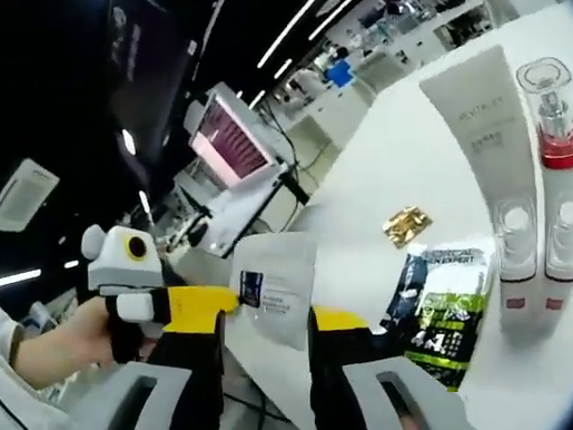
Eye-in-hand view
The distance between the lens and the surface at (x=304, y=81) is 3879 millimetres.
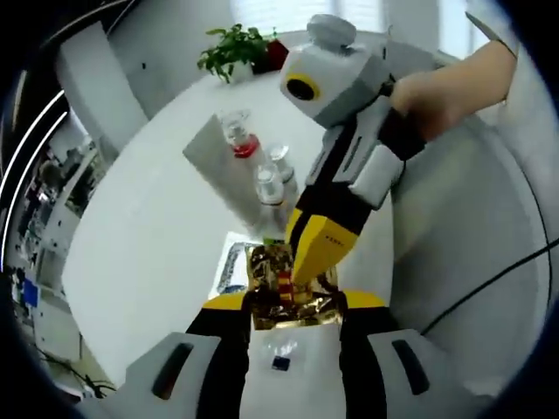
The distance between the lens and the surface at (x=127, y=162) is 601 millimetres.
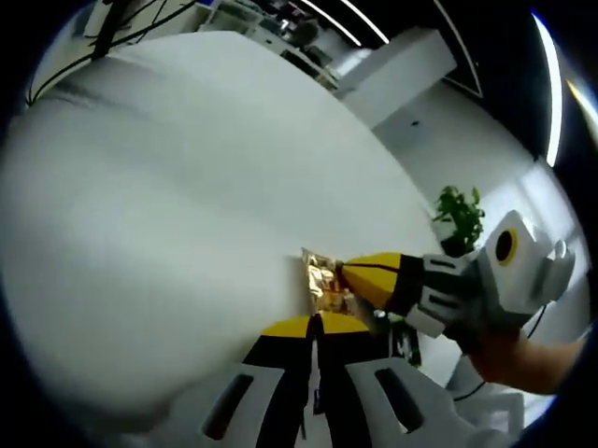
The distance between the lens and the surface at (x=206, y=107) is 163 millimetres.
